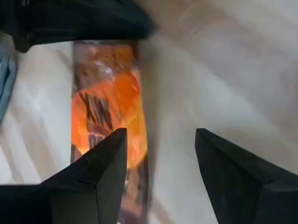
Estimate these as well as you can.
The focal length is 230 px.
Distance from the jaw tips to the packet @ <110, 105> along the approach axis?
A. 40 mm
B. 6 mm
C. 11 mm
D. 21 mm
A

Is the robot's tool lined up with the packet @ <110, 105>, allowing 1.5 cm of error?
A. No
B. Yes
A

